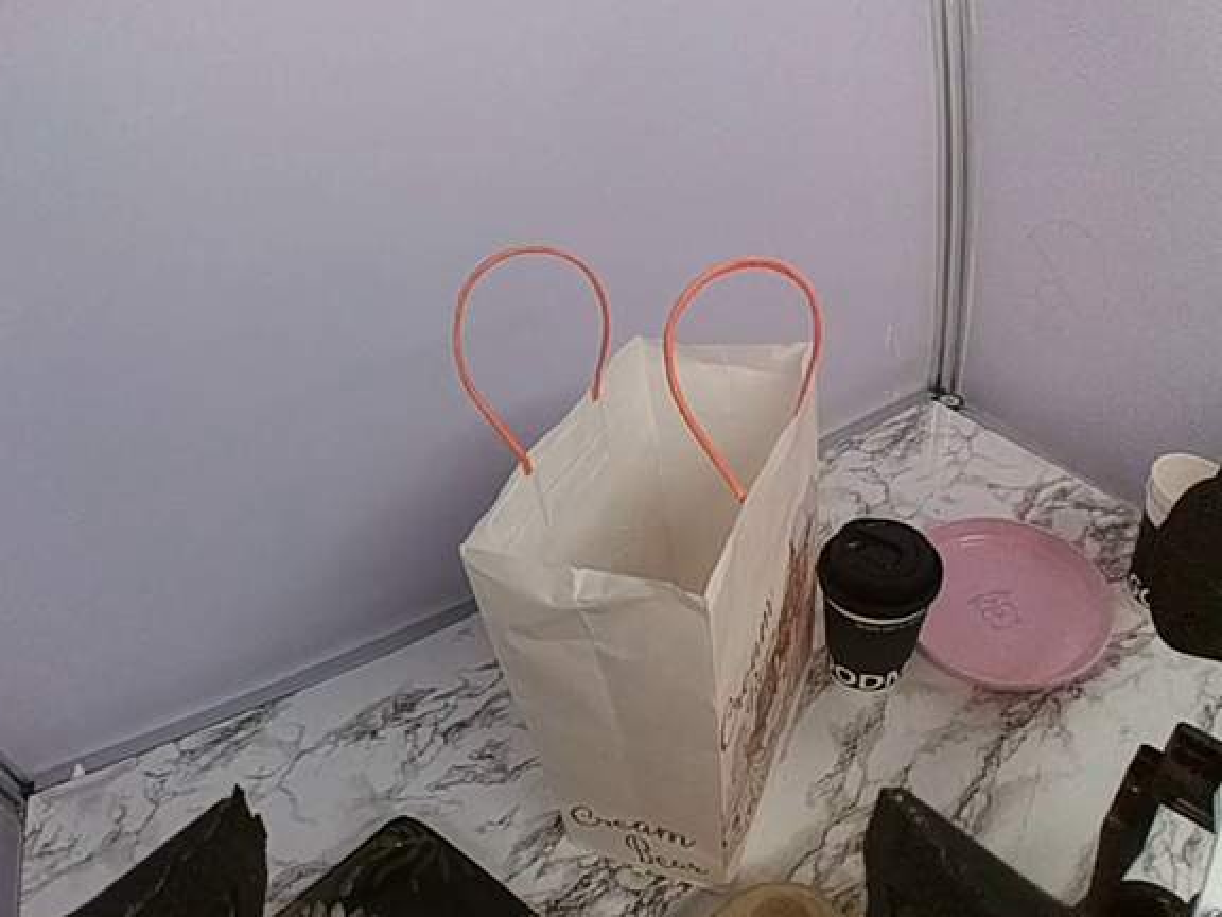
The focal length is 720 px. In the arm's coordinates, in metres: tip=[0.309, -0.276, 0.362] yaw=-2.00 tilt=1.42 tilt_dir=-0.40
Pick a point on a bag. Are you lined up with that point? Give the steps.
Bag: at (643, 591)
Spot straight below the gripper: below the picture
Gap right in the picture ≈ 0.017 m
Gap up in the picture ≈ 0.144 m
Picture right, in the arm's axes = (cos(yaw), sin(yaw)) = (cos(-2.00), sin(-2.00)) = (-0.416, -0.909)
Picture up, in the arm's axes = (-sin(yaw), cos(yaw)) = (0.909, -0.416)
Move = gap right × picture right + gap up × picture up = 0.017 × (-0.416, -0.909) + 0.144 × (0.909, -0.416) = (0.124, -0.075) m
Target = tip + move = (0.309, -0.276) + (0.124, -0.075) = (0.433, -0.351) m
Distance to move = √(0.124² + (-0.075)²) = 0.145 m
Lined up (within 0.02 m)? 0.145 ≥ 0.02, so no
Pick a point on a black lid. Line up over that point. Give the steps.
Black lid: at (879, 569)
Spot straight below the gripper: below the picture
Gap right in the picture ≈ 0.174 m
Gap up in the picture ≈ 0.282 m
Picture right, in the arm's axes = (cos(yaw), sin(yaw)) = (cos(-2.00), sin(-2.00)) = (-0.416, -0.909)
Picture up, in the arm's axes = (-sin(yaw), cos(yaw)) = (0.909, -0.416)
Move = gap right × picture right + gap up × picture up = 0.174 × (-0.416, -0.909) + 0.282 × (0.909, -0.416) = (0.184, -0.275) m
Target = tip + move = (0.309, -0.276) + (0.184, -0.275) = (0.493, -0.551) m
Distance to move = √(0.184² + (-0.275)²) = 0.331 m
Lined up already (within 0.02 m)? 0.331 ≥ 0.02, so no
